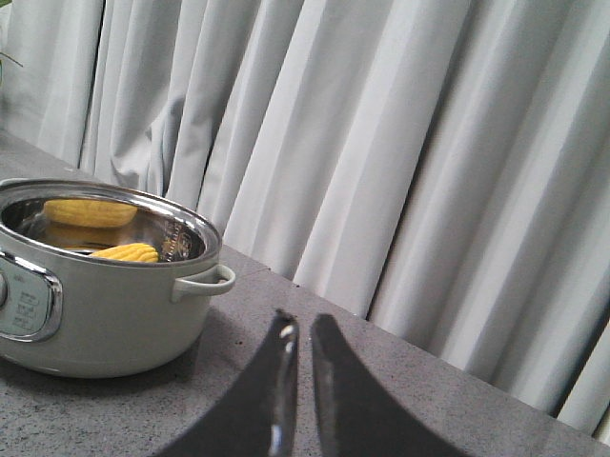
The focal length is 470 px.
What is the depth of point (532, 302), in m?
0.713
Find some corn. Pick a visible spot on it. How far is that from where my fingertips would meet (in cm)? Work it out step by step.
Where the fingertips would meet: at (311, 345), depth ≈ 11.7 cm
Corn: at (130, 252), depth ≈ 54.5 cm
Ahead = object depth − fingertip depth = 54.5 − 11.7 = 42.8 cm
Right of the fingertips ≈ -20.9 cm
Down from the fingertips ≈ 0.8 cm
Total distance = √(ahead² + right² + down²) = √(42.8² + (-20.9)² + 0.8²) = 47.6 cm
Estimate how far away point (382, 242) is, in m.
0.779
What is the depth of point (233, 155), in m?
0.906
